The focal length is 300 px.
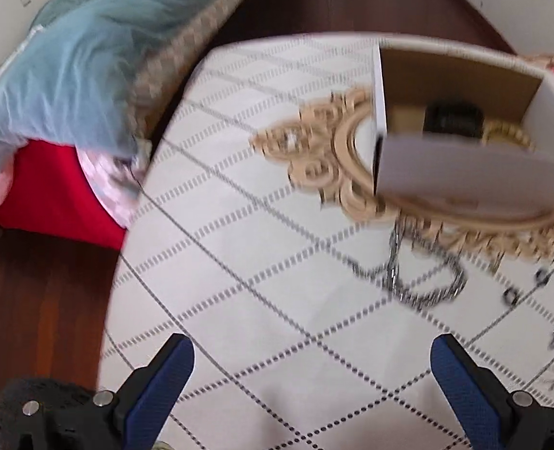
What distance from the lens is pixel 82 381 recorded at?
2.196 feet

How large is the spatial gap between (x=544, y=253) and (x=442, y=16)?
1.736 m

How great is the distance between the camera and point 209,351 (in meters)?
0.194

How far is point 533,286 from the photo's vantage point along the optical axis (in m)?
0.160

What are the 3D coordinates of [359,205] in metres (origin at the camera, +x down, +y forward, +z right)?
(-0.015, 0.223, 0.063)

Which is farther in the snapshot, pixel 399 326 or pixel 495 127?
pixel 495 127

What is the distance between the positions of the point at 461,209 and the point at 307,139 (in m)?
0.148

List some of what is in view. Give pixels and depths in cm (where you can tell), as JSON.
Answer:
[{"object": "white cardboard box", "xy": [476, 163], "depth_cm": 16.0}, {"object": "beaded bracelet", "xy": [508, 137]}, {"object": "thick silver chain", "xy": [419, 279]}, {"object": "blue duvet", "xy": [90, 33]}, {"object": "black watch", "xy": [452, 118]}]

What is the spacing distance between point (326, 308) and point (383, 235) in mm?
68

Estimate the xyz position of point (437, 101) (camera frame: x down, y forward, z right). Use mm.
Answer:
(-127, 244, 154)

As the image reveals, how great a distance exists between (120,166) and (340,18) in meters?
1.430

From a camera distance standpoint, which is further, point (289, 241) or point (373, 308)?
point (289, 241)

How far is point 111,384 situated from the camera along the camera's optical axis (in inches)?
7.64

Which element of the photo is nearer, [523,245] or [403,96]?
[523,245]

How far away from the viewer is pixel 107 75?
0.307m

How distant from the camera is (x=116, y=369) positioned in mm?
200

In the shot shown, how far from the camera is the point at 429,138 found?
154mm

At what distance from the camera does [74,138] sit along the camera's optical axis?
31.4cm
